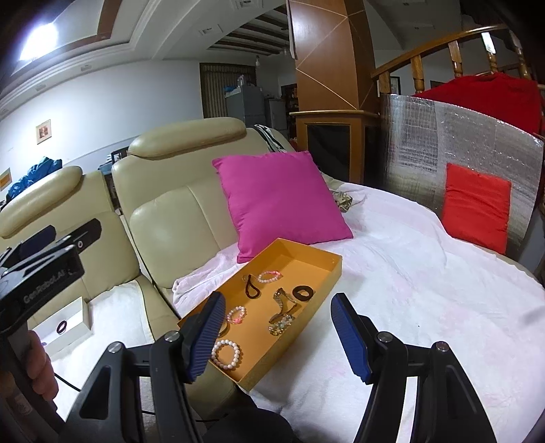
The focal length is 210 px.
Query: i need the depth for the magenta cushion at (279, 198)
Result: Close to 627mm.
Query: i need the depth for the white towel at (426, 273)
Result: Close to 489mm.
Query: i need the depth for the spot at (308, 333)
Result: Close to 396mm.
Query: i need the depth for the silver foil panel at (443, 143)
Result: Close to 746mm.
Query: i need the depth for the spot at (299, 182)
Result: Close to 671mm.
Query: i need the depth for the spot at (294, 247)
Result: Close to 582mm.
